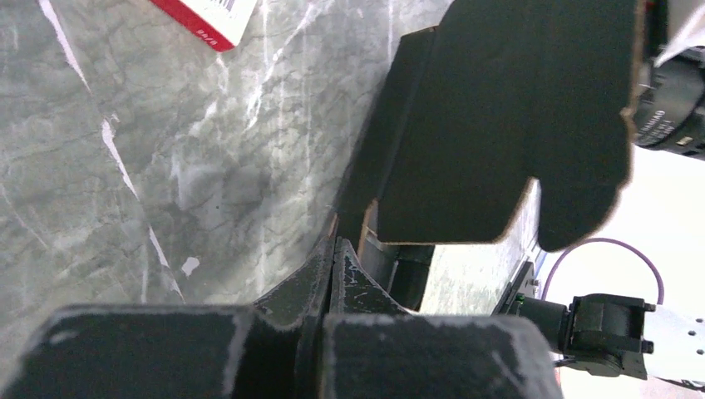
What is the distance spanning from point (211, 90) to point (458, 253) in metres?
0.281

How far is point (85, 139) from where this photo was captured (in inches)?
4.70

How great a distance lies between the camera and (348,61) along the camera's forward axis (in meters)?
0.218

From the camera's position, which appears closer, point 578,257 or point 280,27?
point 280,27

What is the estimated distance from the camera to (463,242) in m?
0.129

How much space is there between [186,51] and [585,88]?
146 millimetres

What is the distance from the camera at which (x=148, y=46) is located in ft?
0.436

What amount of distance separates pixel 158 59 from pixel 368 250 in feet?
0.495

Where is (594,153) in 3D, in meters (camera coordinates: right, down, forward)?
(0.069, -0.014, 0.101)

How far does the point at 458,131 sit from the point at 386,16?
0.130 meters

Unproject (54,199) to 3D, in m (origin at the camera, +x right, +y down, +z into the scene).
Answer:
(-0.096, -0.001, 0.114)

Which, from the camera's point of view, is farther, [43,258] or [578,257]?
[578,257]

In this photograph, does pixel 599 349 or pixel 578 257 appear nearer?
pixel 599 349

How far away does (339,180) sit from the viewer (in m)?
0.218

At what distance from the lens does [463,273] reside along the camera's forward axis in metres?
0.369

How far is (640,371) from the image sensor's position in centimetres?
37.7

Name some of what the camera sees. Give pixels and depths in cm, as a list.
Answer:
- box (499, 107): 14.8 cm

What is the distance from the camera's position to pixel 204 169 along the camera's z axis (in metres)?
0.152
